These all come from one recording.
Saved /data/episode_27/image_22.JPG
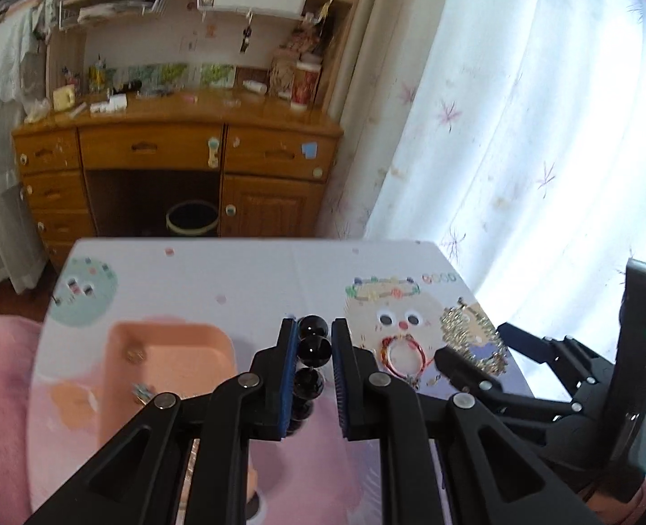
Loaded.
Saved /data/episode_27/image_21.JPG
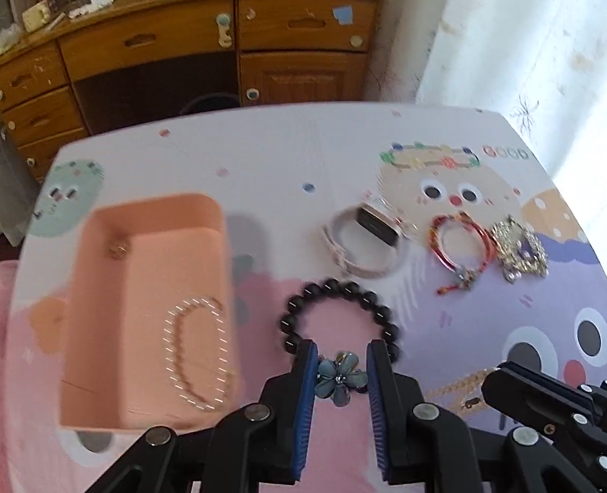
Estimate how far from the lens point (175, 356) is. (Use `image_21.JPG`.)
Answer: 22.7 cm
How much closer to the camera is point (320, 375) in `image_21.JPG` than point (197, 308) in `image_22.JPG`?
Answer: 18.6 cm
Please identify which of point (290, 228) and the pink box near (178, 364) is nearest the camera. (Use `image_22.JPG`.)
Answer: the pink box near (178, 364)
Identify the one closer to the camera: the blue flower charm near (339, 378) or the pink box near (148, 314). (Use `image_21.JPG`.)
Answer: the blue flower charm
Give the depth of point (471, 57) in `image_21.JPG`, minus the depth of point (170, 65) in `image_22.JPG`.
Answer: -43.1 cm
